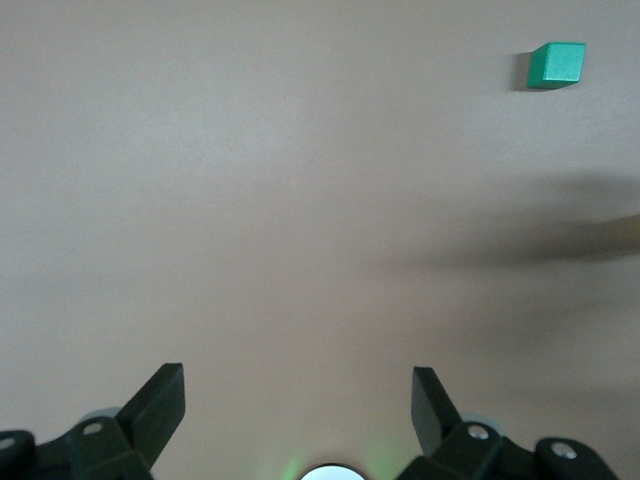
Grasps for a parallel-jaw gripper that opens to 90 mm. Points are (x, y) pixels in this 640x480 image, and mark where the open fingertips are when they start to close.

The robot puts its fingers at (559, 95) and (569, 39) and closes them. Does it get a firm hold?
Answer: Yes

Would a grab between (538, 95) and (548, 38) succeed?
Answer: Yes

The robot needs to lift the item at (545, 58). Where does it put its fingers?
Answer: [[550, 98], [557, 36]]

